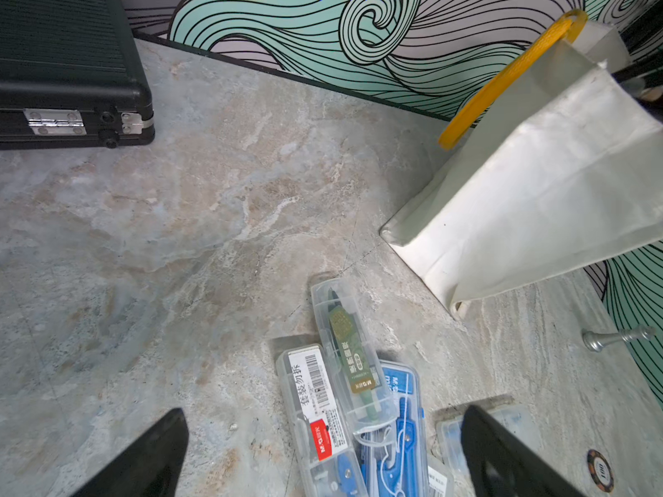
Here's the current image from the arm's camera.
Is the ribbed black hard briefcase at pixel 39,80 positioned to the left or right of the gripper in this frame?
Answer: Left.
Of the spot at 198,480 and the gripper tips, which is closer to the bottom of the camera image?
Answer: The spot at 198,480.
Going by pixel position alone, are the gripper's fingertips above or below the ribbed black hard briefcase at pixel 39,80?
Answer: Below.
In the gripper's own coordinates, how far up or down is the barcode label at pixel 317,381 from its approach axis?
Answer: Down: 10.9 centimeters.
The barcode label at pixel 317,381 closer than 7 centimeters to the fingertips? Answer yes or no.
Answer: No.
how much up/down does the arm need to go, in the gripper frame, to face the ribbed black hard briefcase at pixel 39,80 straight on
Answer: Up: 10.3 centimeters.
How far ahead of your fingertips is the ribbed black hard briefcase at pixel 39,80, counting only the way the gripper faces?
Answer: About 17.5 centimeters.
